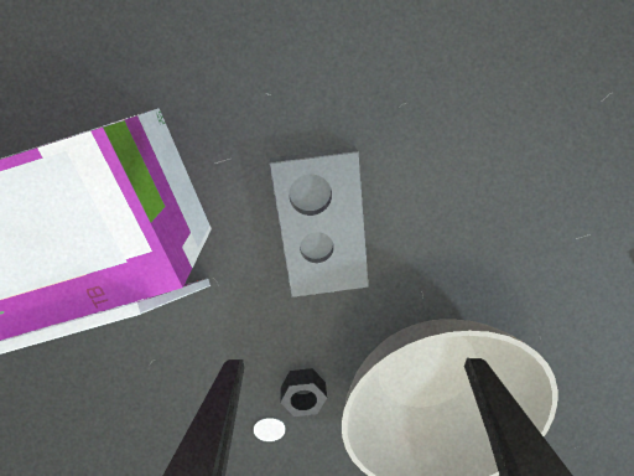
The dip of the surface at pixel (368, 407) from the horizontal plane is 50°.
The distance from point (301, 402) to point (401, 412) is 68 mm.
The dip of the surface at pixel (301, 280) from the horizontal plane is 0°.
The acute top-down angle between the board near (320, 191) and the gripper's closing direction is 84°.
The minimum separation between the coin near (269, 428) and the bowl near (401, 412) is 56 mm.
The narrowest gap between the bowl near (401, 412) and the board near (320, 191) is 30 mm.
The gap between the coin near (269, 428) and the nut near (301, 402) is 19 mm.
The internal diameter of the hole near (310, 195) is 22 mm.
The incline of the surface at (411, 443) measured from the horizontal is 57°.
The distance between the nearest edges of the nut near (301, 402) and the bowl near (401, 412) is 17 mm.
